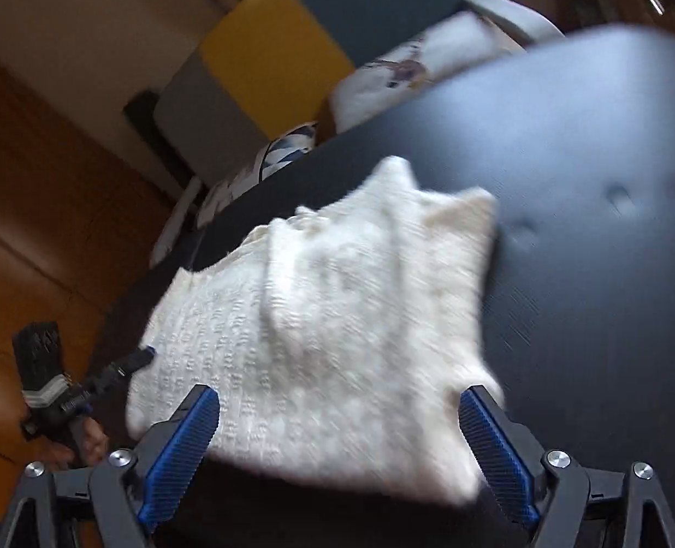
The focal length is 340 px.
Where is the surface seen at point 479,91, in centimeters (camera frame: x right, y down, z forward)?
(18.0, -23.4, 35.7)

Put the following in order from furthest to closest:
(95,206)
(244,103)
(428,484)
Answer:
1. (95,206)
2. (244,103)
3. (428,484)

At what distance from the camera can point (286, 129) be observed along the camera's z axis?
103.2 cm

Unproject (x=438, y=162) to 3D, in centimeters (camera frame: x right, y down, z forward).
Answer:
(10.5, -11.7, 32.7)

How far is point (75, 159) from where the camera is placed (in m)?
1.256

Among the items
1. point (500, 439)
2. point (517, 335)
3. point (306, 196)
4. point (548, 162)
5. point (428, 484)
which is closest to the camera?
point (500, 439)

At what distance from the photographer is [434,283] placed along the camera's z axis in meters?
0.214

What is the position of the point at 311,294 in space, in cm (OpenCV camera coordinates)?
(-2.0, 1.6, 26.2)

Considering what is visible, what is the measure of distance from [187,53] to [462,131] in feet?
4.216

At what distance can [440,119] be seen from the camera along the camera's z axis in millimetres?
371

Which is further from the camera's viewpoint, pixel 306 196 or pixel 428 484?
pixel 306 196

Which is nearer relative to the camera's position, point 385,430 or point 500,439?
point 500,439

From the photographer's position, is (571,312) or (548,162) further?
(548,162)

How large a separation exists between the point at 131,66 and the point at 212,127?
2.023 ft

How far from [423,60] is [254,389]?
76.5cm

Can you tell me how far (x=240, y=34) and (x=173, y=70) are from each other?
494mm

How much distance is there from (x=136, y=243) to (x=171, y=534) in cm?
153.3

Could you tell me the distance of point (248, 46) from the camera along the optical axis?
85.6 centimetres

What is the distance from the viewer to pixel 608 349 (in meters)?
0.140

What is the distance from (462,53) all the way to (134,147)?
158.1 cm

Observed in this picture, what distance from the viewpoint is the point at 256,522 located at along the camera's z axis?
22.0 centimetres

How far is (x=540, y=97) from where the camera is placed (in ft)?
0.933

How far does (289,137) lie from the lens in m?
0.978
